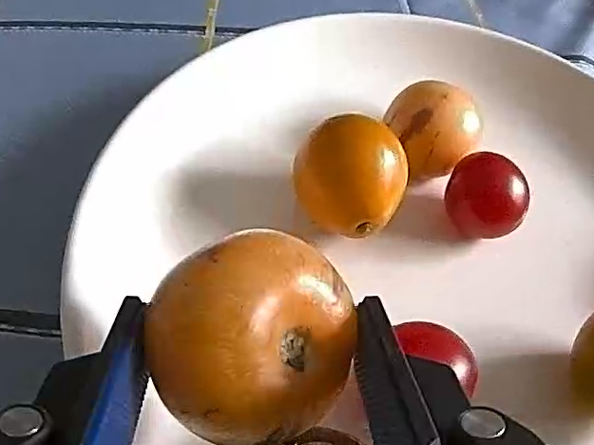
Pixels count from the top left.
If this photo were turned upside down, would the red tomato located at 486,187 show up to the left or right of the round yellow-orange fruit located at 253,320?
left

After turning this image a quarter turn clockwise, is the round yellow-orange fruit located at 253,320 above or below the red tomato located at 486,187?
above

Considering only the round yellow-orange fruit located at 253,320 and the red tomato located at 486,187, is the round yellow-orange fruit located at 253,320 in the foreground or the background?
the foreground

